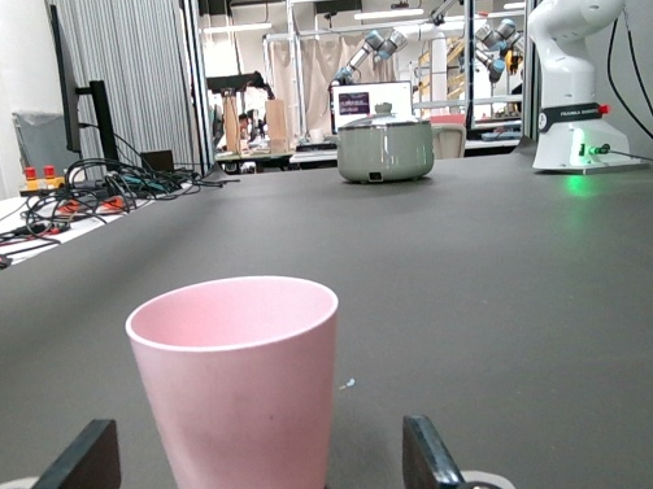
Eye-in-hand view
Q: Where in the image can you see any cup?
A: (x=235, y=401)
